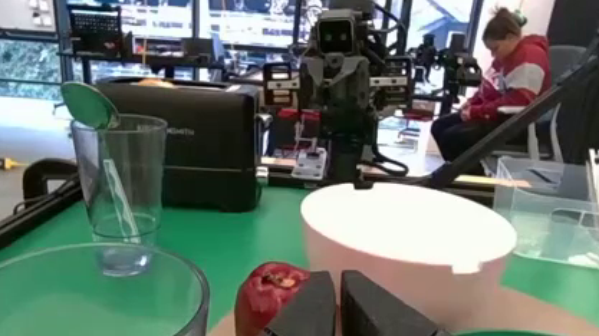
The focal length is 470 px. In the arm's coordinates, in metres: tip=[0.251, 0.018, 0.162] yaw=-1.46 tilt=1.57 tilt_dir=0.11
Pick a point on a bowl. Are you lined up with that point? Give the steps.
Bowl: pixel (49, 322)
Spot straight below the gripper: below the picture
Gap right in the picture ≈ -0.104 m
Gap up in the picture ≈ 0.064 m
Picture right, in the arm's axes = (cos(yaw), sin(yaw)) = (cos(-1.46), sin(-1.46)) = (0.111, -0.994)
Picture up, in the arm's axes = (-sin(yaw), cos(yaw)) = (0.994, 0.111)
Move = gap right × picture right + gap up × picture up = -0.104 × (0.111, -0.994) + 0.064 × (0.994, 0.111) = (0.052, 0.110) m
Goal = tip + move = (0.251, 0.018) + (0.052, 0.110) = (0.303, 0.128) m
Distance to move = √(0.052² + 0.110²) = 0.122 m
Lined up (within 0.02 m)? 0.122 ≥ 0.02, so no
